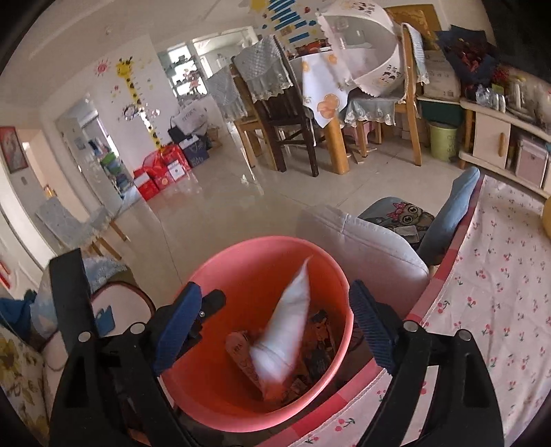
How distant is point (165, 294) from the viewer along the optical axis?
104.7 cm

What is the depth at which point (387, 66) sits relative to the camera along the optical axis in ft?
2.408

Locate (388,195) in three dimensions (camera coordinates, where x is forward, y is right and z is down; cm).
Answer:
(101.6, 59.3, -17.5)

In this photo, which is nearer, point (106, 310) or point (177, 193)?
point (106, 310)

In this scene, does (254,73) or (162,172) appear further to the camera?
(162,172)

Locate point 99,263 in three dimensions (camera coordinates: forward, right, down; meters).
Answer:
(0.540, -0.622, 0.127)

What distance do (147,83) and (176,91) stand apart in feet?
3.010

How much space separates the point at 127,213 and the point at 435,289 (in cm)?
324.3

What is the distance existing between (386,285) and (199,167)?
9.135 ft

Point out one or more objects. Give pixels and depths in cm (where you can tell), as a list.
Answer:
- cherry-print cloth (499, 275)
- blue cushion (451, 213): 23.9 cm
- grey cushion (362, 247): 27.3 cm
- white wipes pack (286, 323)

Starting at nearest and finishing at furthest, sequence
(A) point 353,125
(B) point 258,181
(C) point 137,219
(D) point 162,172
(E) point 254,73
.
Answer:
(E) point 254,73 < (A) point 353,125 < (B) point 258,181 < (C) point 137,219 < (D) point 162,172

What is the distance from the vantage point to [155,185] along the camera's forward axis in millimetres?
2419

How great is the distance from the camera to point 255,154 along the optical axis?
2.052m

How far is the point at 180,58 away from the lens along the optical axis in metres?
2.567

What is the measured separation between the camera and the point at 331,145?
1.198 meters

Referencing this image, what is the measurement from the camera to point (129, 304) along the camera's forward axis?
0.475m

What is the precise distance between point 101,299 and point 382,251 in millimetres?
739

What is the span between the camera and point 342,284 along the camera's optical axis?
18.1cm
